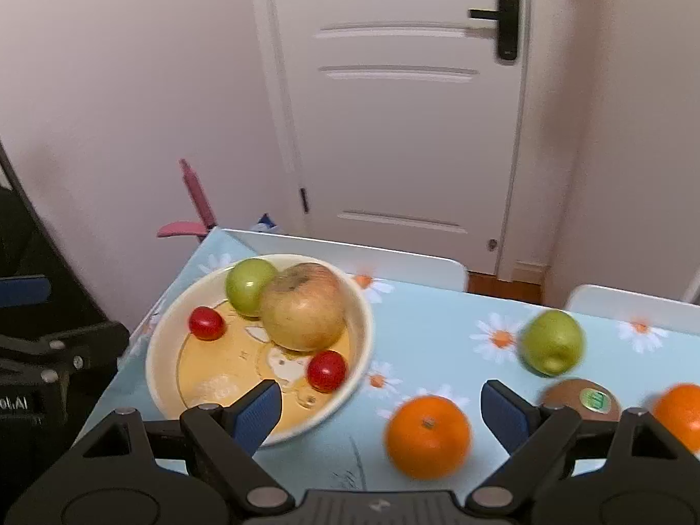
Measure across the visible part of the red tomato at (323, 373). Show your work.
Real span ≈ 3.3 cm
Edges: (308, 383), (345, 360)
Apparent span = √((345 − 308)² + (383 − 360)²) = 44 px
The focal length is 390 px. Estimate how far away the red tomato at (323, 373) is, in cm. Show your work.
Distance from the camera = focal length × real span ÷ apparent span = 390 × 3.3 ÷ 44 = 29.2 cm
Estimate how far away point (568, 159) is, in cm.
103.4
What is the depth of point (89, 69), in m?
0.50
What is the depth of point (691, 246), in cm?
35.5
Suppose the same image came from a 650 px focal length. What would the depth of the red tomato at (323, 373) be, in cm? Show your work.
Distance from the camera = focal length × real span ÷ apparent span = 650 × 3.3 ÷ 44 = 48.8 cm
